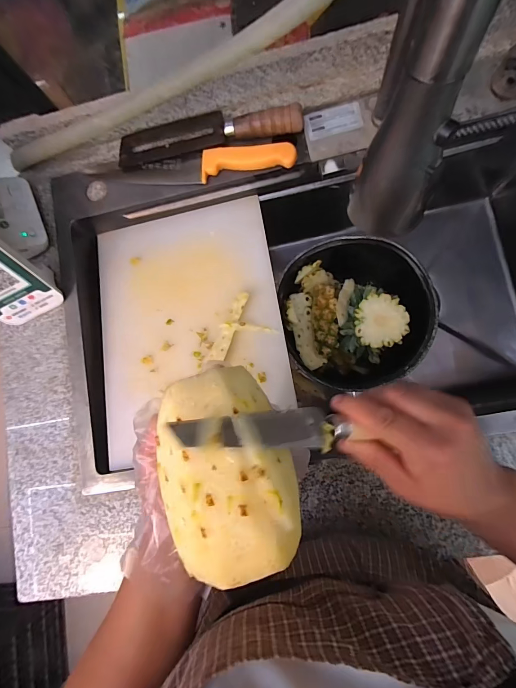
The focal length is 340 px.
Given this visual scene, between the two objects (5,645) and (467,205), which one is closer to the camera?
(467,205)

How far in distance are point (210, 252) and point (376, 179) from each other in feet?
1.148

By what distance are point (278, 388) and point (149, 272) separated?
0.271 meters

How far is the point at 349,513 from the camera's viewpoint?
0.416m

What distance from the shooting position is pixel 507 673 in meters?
0.160

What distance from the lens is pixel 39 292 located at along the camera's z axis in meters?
0.470

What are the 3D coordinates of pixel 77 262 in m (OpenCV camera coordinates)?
(-0.268, -0.121, 0.505)

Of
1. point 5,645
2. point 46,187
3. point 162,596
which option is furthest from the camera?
point 5,645

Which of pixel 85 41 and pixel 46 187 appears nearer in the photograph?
pixel 46 187

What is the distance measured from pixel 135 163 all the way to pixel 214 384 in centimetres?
40.8

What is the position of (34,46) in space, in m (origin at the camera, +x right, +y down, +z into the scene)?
(-0.753, -1.002, 1.148)

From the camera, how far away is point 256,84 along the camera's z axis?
18.14 inches

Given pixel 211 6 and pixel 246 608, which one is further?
pixel 211 6

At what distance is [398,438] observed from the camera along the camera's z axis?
0.228 metres

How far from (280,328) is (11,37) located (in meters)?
1.403

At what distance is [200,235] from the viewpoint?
541mm

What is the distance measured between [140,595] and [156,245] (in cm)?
45.4

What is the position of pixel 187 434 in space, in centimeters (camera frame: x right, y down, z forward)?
(-4.3, 5.5, 20.7)

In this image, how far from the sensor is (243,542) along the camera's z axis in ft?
0.672

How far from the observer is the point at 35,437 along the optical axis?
484mm

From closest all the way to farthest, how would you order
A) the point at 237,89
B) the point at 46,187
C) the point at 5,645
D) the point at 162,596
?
1. the point at 162,596
2. the point at 237,89
3. the point at 46,187
4. the point at 5,645

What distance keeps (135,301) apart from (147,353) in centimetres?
8.6

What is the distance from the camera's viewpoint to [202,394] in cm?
23.3
